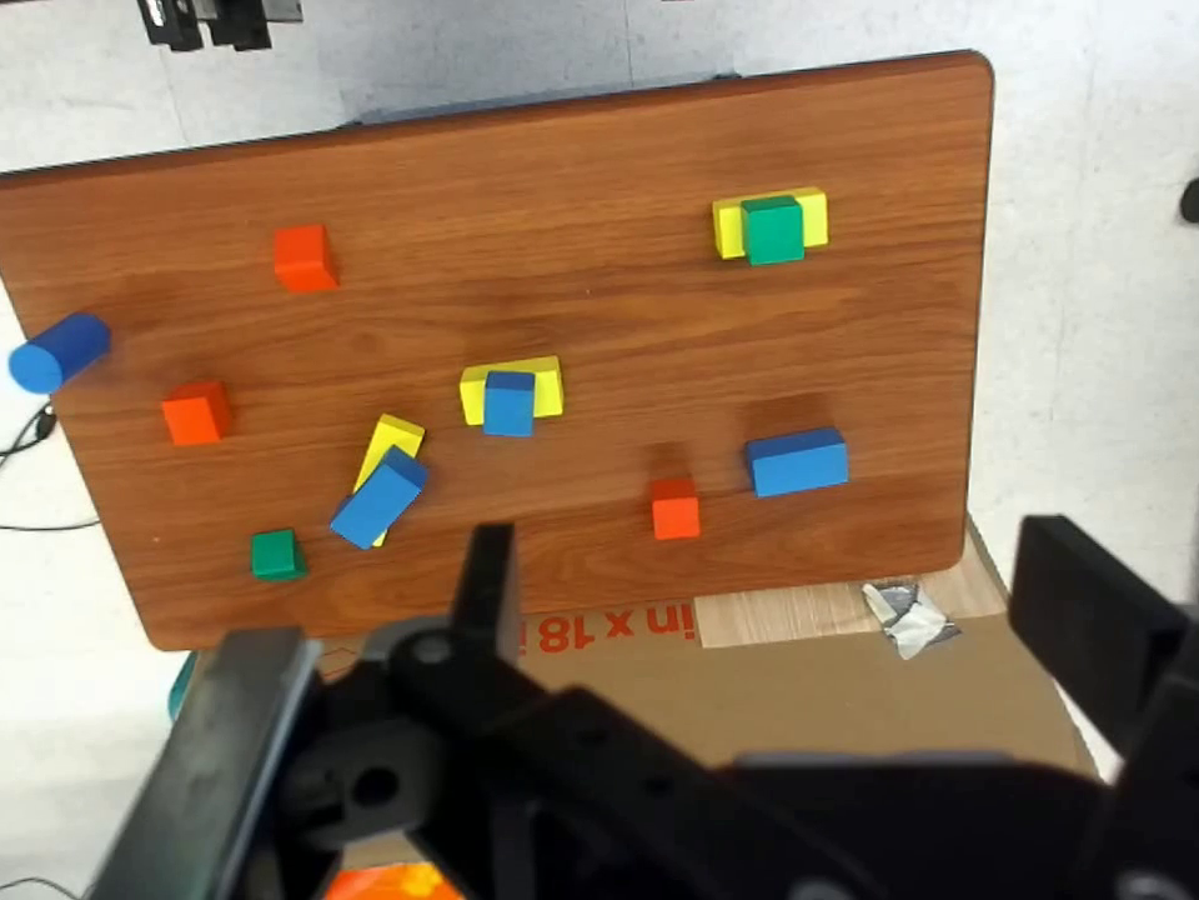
the table physical width: 33.9 cm.
the blue cube distance from viewpoint: 52.0 cm.
the table length estimate: 58.6 cm.
